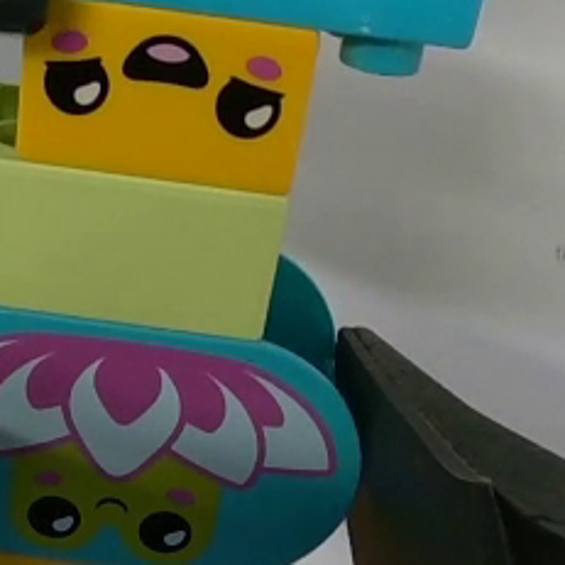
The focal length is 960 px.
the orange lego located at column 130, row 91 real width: 18 millimeters
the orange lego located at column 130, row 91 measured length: 30 millimeters
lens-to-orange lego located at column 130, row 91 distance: 102 millimeters
